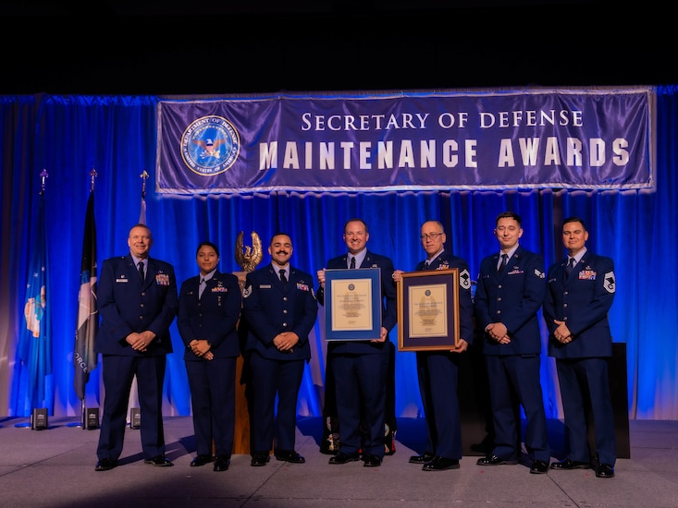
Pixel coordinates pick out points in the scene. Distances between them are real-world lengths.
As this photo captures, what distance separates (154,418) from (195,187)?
3.28 meters

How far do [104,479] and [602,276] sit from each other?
308cm

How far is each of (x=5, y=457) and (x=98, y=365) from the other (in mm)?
2346

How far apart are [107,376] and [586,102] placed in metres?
5.08

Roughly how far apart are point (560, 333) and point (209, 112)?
14.7 feet

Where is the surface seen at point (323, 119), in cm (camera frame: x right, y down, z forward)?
(-15, -133, 735)

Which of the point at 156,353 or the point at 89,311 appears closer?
the point at 156,353

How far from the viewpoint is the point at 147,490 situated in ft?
12.7

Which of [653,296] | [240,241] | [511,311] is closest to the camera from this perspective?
[511,311]

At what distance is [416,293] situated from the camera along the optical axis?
4483mm

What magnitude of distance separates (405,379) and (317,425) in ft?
3.62

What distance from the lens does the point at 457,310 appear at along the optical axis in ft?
14.3

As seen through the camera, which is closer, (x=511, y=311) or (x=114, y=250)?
(x=511, y=311)

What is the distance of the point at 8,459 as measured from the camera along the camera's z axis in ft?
15.9

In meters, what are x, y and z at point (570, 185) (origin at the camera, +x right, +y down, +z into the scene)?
(2.20, -0.66, 7.04)

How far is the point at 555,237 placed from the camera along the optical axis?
7193 millimetres

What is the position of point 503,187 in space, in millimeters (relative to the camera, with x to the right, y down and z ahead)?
(1576, -633, 7099)

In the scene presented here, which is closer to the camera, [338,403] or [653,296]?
[338,403]

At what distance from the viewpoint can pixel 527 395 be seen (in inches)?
173

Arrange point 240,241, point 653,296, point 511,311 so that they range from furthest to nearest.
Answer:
1. point 653,296
2. point 240,241
3. point 511,311

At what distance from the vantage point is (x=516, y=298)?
4.46 m

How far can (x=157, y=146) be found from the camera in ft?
24.6

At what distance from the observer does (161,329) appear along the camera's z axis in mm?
4596
